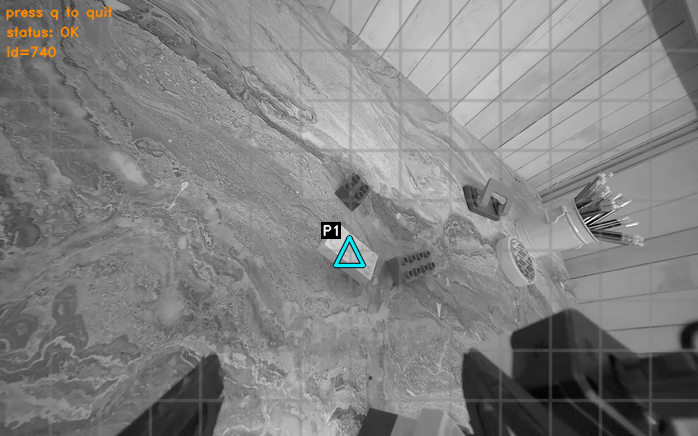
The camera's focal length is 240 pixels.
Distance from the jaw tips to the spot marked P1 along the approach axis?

15.7 cm.

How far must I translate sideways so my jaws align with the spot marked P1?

Right: 0.7 cm.

